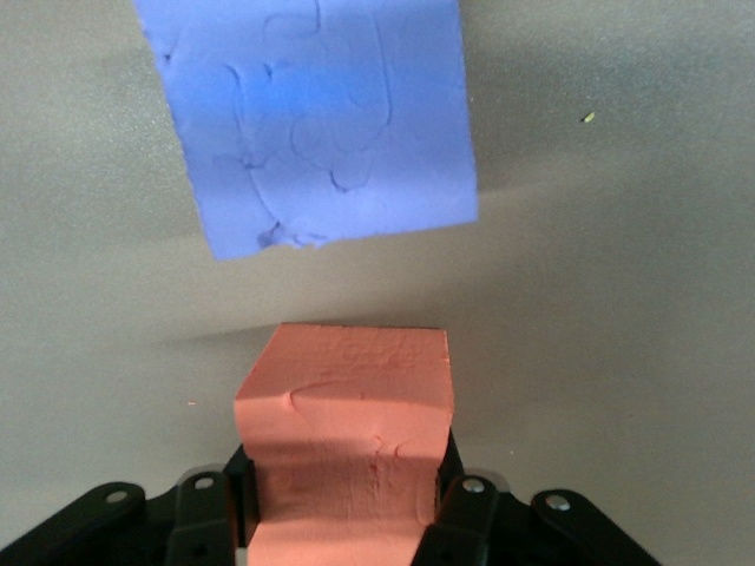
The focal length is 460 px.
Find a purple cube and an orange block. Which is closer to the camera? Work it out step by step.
Purple cube: pixel (313, 117), depth ≈ 9.3 cm
Orange block: pixel (349, 400), depth ≈ 12.3 cm
Comparison: 9.3 < 12.3
Closer to the camera: purple cube
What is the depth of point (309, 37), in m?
0.088
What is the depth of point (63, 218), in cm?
15.9
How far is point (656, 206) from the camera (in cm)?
15.9
